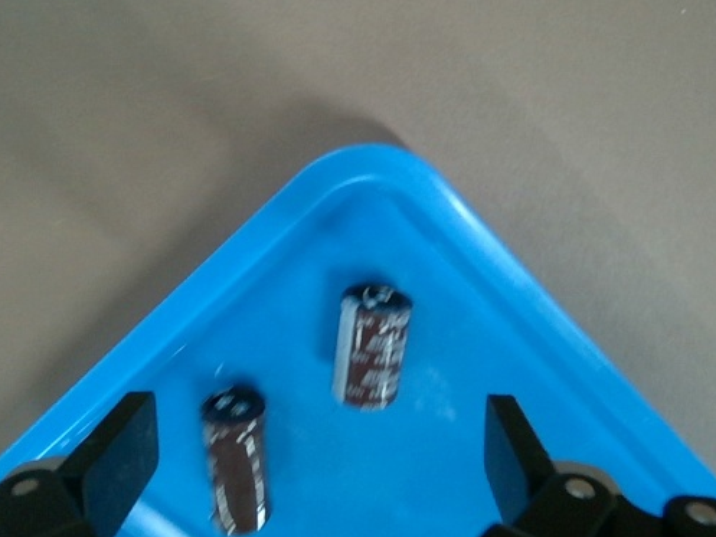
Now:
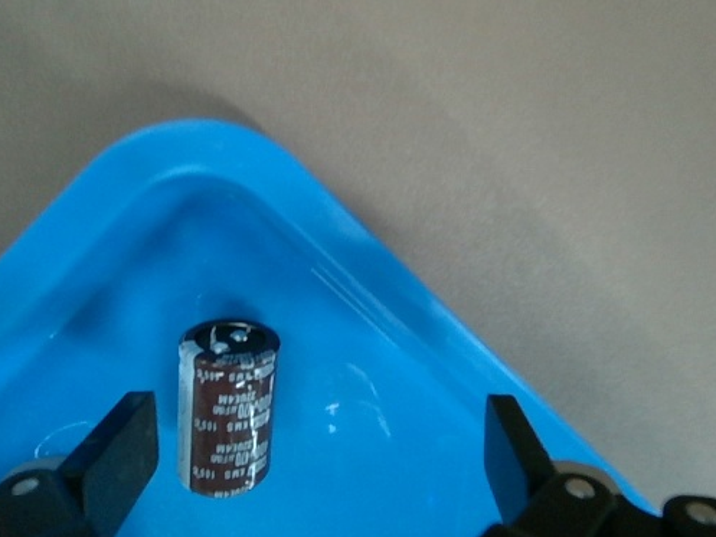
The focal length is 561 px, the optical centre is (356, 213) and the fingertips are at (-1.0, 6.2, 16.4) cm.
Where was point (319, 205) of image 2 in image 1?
[447, 204]
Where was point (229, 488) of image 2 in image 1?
[371, 404]
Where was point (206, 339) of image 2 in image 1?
[361, 295]
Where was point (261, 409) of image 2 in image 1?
[397, 350]
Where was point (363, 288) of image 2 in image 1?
[479, 266]
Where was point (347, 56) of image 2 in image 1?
[473, 93]
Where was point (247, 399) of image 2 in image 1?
[388, 341]
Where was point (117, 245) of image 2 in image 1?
[303, 228]
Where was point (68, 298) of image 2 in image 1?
[270, 265]
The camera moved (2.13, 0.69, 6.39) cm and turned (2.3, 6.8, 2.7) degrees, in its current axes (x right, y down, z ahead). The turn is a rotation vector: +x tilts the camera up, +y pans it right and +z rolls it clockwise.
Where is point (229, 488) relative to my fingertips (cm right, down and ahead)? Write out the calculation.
In image 1: (371, 404)
Lens distortion: small
Corrected for the turn = (371, 404) rotated by (-2.3, -6.8, -2.7) degrees = (314, 431)
Shift in x = 314 - 229 = 85 px
Pixels from centre = 314 - 356 = -42 px
Depth = (focal length * move right - pixels from centre * move ahead) / shift = (561 * 2.13 - (-42) * 6.39) / 85 = (1194.93 - (-268.38)) / 85 = 1463.31 / 85 = 17.2 cm
Right of the camera = (x - centre x) * depth / focal length = (229 - 356) * 17.2 / 561 = -3.9 cm
Down from the camera = (y - centre y) * depth / focal length = (488 - 213) * 17.2 / 561 = 8.4 cm
Offset = (right, down, depth) - fingertips = (-3.9, 8.4, 17.2) - (-1.0, 6.2, 16.4) = (-2.9, 2.2, 0.8) cm
Between the fingers? no
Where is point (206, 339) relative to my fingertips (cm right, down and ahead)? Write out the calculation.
In image 1: (361, 295)
Lens distortion: small
Corrected for the turn = (361, 295) rotated by (-2.3, -6.8, -2.7) degrees = (298, 320)
Shift in x = 298 - 206 = 92 px
Pixels from centre = 298 - 356 = -58 px
Depth = (focal length * move right - pixels from centre * move ahead) / shift = (561 * 2.13 - (-58) * 6.39) / 92 = (1194.93 - (-370.62)) / 92 = 1565.55 / 92 = 17.0 cm
Right of the camera = (x - centre x) * depth / focal length = (206 - 356) * 17.0 / 561 = -4.5 cm
Down from the camera = (y - centre y) * depth / focal length = (339 - 213) * 17.0 / 561 = 3.8 cm
Offset = (right, down, depth) - fingertips = (-4.5, 3.8, 17.0) - (-1.0, 6.2, 16.4) = (-3.5, -2.4, 0.6) cm
Between the fingers? no
